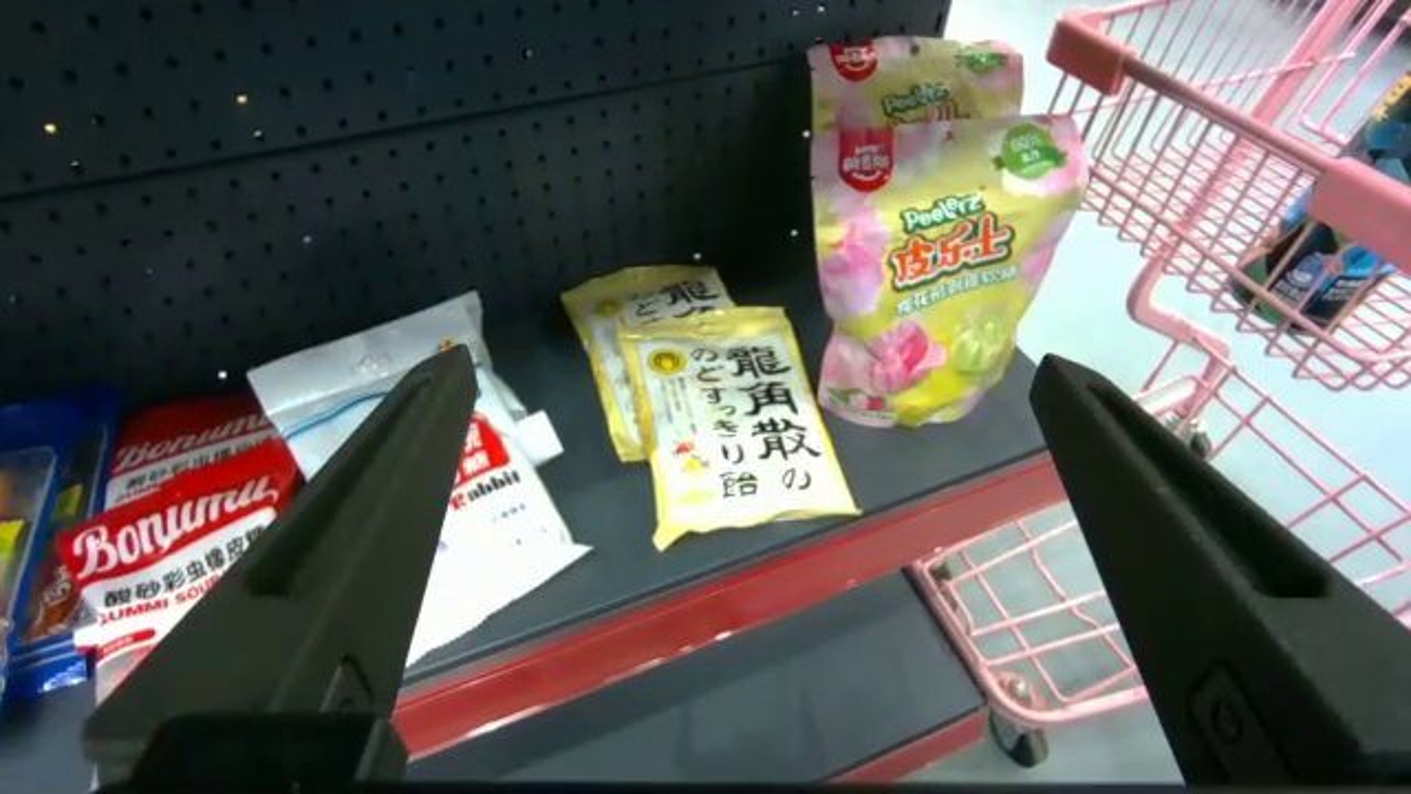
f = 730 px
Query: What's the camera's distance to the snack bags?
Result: 49.6cm from the camera.
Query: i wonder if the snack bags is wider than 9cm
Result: Yes.
